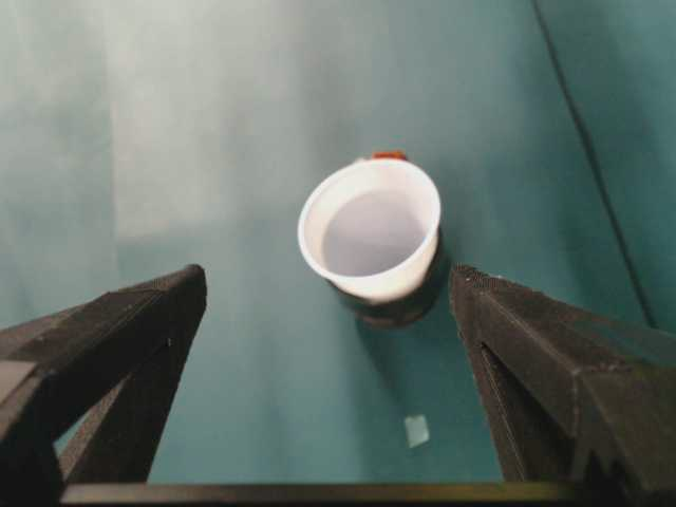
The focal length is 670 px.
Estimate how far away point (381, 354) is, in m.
0.425
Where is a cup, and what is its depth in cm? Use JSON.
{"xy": [370, 232], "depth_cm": 40.2}
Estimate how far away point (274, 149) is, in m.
0.494
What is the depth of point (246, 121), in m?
0.507
